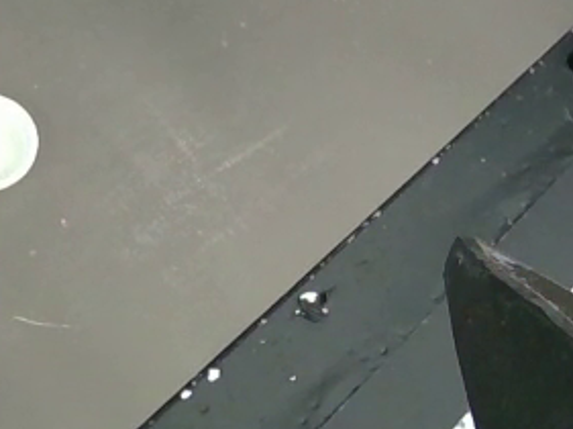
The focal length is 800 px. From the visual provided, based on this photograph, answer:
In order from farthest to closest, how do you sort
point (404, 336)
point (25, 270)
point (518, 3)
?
1. point (518, 3)
2. point (404, 336)
3. point (25, 270)

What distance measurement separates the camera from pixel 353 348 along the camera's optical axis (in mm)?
439

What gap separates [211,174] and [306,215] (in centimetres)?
5.9

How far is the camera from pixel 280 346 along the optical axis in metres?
0.42

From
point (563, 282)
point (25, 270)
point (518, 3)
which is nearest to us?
point (25, 270)

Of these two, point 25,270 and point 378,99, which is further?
point 378,99

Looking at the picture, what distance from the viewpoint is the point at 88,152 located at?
404 millimetres

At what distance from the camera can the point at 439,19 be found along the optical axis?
508mm

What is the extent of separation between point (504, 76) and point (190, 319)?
260 mm

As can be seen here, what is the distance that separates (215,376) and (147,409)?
37mm

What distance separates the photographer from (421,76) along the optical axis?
1.619ft

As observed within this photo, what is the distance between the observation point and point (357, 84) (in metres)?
0.47

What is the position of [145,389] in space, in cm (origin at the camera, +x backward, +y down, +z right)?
(-39.4, 8.5, -7.0)

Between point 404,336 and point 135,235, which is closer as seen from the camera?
point 135,235

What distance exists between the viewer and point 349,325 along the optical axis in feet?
1.45

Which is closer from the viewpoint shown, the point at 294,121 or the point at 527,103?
the point at 294,121

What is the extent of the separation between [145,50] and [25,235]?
12.0 cm

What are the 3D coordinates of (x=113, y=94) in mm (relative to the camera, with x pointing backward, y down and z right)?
(-414, -63, -92)

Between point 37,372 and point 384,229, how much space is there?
0.20 meters

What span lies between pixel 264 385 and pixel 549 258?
0.20 metres

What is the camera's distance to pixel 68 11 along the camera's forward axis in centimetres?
41.2

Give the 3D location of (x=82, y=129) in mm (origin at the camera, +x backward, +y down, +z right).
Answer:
(-404, -44, -106)

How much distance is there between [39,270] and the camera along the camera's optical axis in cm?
38.4
